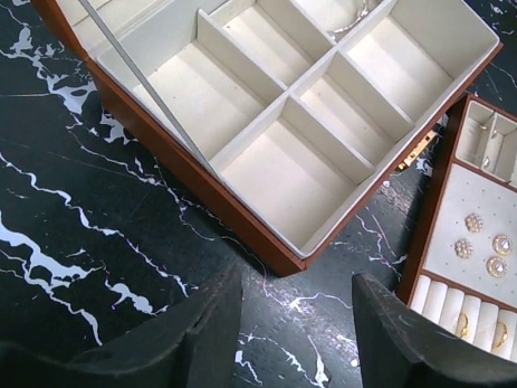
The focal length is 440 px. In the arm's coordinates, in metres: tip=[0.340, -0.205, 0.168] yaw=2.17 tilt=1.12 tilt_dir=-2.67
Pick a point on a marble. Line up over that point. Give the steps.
Marble: at (75, 238)
Going straight down, the gripper lands at: (244, 305)
Error right in the image: about -0.110 m
Error up in the image: about 0.039 m
Image right, in the arm's axes = (cos(yaw), sin(yaw)) = (cos(2.17), sin(2.17)) = (-0.564, 0.826)
Image up, in the arm's axes = (-sin(yaw), cos(yaw)) = (-0.826, -0.564)
Move = error right * image right + error up * image up = -0.110 * (-0.564, 0.826) + 0.039 * (-0.826, -0.564) = (0.030, -0.113) m
Goal = tip + move = (0.340, -0.205) + (0.030, -0.113) = (0.370, -0.318) m
Distance to move = sqrt(0.030^2 + (-0.113)^2) = 0.117 m
Already lined up (within 0.02 m)? 0.117 >= 0.02, so no
